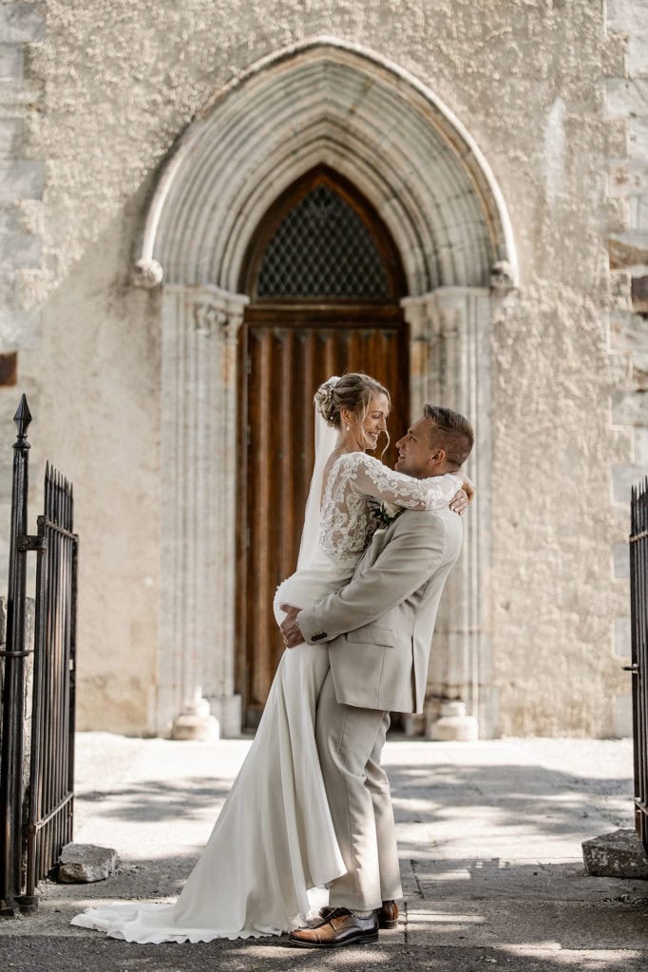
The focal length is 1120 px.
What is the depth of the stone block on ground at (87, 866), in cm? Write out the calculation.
Opposite edges: (58, 864), (118, 864)
True size ≈ 22.7 cm
Apparent size = 118 − 58 = 60 px
Distance = focal length × true size ÷ apparent size = 1120 × 22.7 ÷ 60 = 423.7 cm
